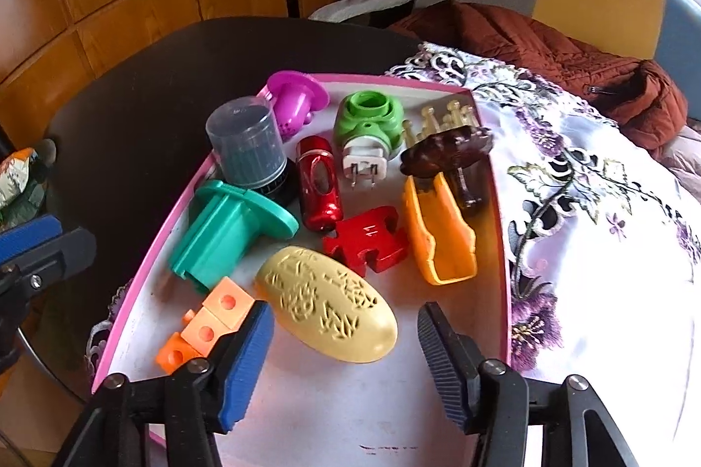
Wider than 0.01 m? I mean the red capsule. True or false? True
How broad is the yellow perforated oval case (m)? 0.040
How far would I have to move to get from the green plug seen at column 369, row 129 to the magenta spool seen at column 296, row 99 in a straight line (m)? 0.080
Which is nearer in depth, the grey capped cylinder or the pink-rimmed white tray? pink-rimmed white tray
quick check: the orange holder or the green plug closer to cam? orange holder
